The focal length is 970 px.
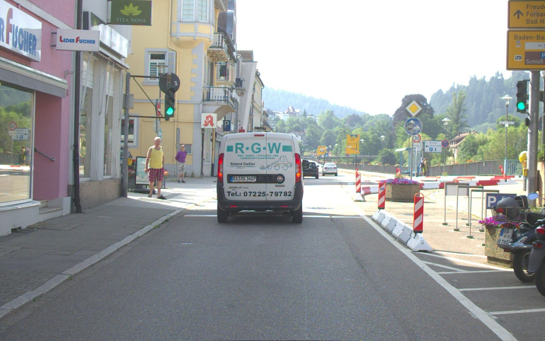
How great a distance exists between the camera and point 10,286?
10.5 meters

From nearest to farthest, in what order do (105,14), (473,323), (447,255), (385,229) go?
(473,323) → (447,255) → (385,229) → (105,14)

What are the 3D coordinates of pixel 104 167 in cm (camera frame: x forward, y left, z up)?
(2348, 400, -1)

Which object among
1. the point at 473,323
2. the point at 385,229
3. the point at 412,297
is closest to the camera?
the point at 473,323

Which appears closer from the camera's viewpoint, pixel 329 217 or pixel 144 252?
pixel 144 252

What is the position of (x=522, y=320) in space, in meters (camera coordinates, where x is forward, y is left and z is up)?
(8.87, -2.29, -1.39)

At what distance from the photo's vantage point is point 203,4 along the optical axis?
52127 mm

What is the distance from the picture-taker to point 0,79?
49.3 feet

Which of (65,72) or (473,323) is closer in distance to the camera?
(473,323)

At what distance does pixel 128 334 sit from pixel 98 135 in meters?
15.9

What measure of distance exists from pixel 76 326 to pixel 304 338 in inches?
78.5

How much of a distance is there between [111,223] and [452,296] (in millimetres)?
9287

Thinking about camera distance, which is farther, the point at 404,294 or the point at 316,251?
the point at 316,251

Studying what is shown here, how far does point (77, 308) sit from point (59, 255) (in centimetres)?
396

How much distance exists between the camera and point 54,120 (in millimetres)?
19576

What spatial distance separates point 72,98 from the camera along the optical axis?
19541 millimetres

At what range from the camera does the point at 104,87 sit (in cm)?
2343

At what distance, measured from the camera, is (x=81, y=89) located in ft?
67.7

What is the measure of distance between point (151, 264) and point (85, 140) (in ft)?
27.5

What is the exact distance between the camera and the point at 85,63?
20654 millimetres

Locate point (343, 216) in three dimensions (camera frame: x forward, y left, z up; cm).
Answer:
(2171, -163, -110)

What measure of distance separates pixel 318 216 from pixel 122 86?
754 centimetres

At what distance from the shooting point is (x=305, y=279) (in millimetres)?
11394
